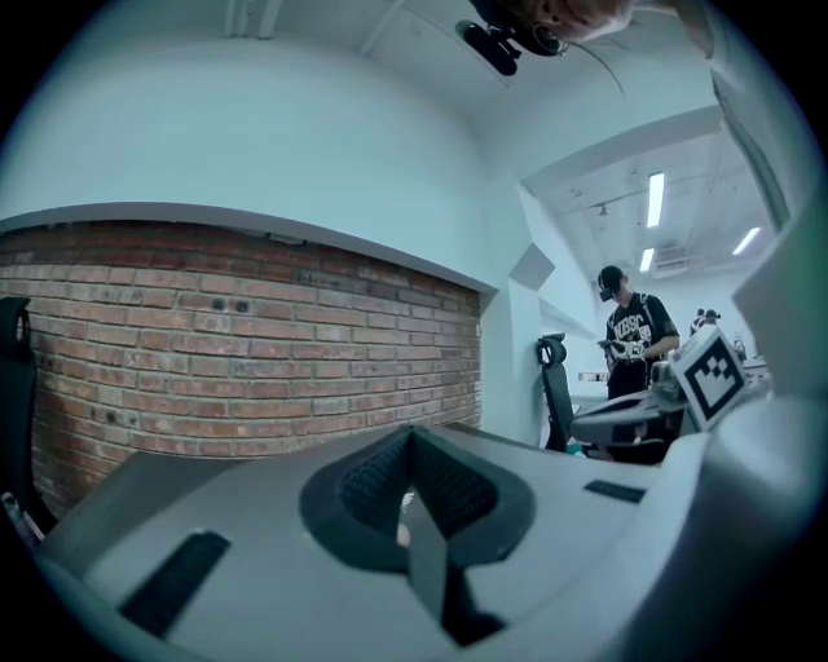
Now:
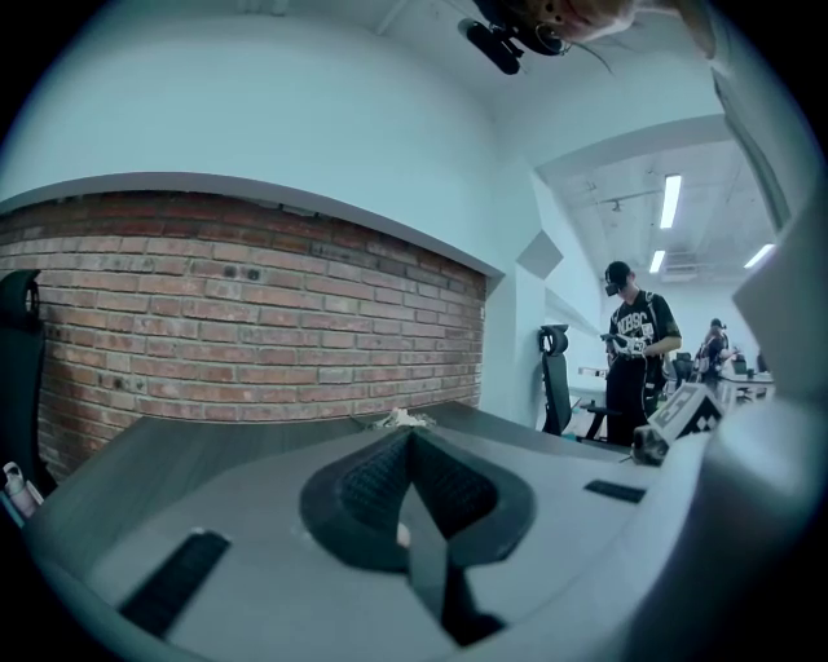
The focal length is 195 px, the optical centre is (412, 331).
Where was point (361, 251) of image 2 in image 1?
[351, 277]
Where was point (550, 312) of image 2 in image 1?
[546, 322]
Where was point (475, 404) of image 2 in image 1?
[476, 423]
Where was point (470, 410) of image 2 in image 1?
[471, 429]
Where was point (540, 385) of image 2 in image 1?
[541, 399]
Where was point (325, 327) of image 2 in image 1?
[317, 357]
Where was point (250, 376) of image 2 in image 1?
[243, 411]
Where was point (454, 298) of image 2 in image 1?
[449, 317]
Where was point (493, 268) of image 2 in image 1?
[486, 284]
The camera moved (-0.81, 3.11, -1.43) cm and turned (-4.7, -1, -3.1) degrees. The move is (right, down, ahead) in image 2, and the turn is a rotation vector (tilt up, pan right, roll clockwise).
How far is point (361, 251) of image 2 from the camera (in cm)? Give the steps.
Same point in image 1: (351, 277)
Lens distortion: small
Corrected for the turn = (351, 277) rotated by (4.7, 1, 3.1) degrees = (357, 256)
Disparity in y = 256 − 251 = 5 px, too small to triangulate
Estimated depth ≈ 65.6 cm
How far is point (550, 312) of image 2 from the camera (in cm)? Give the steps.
Same point in image 1: (546, 322)
Lens distortion: too large to triangulate
Estimated depth ≈ 169.8 cm
